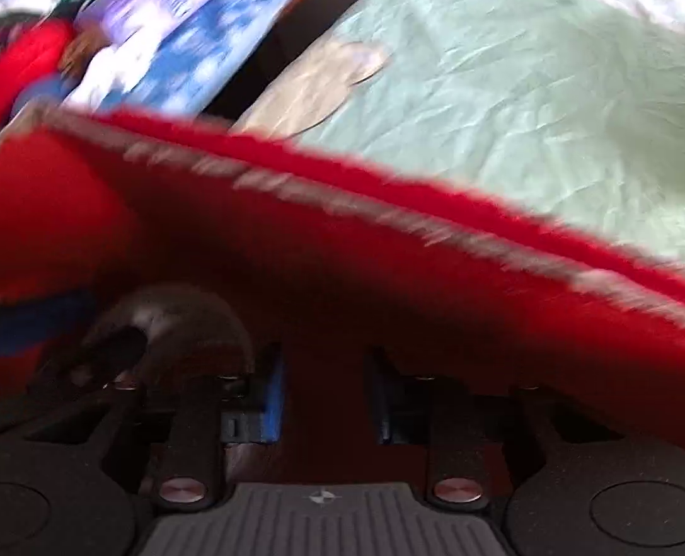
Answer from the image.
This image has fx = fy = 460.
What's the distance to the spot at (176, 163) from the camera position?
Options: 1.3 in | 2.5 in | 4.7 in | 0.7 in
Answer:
4.7 in
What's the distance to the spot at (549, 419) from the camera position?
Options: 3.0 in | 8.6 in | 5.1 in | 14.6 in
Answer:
3.0 in
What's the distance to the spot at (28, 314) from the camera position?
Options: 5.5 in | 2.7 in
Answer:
5.5 in
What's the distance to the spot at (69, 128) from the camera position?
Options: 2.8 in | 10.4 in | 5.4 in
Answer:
5.4 in
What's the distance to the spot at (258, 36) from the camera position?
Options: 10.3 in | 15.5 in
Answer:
15.5 in
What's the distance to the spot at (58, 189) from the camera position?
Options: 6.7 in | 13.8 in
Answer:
6.7 in
